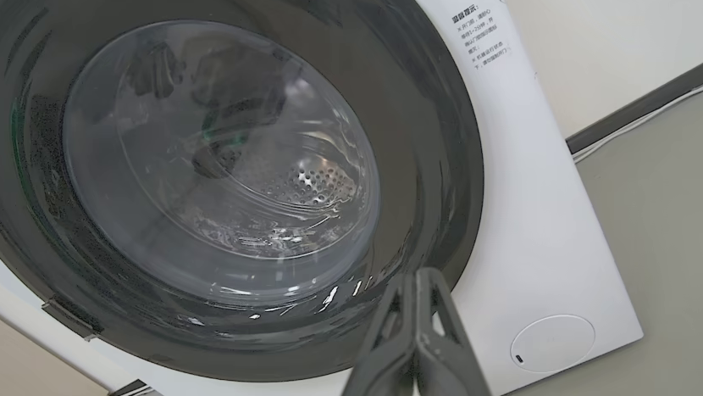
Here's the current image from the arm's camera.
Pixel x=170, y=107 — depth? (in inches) 17.4 inches
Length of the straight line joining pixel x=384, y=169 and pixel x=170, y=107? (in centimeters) 21.6 centimeters
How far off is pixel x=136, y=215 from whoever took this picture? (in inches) 19.6 inches
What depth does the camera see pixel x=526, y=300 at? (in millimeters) 476 millimeters
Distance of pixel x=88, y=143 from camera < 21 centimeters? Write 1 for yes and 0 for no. 0
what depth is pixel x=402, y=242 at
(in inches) 17.6 inches
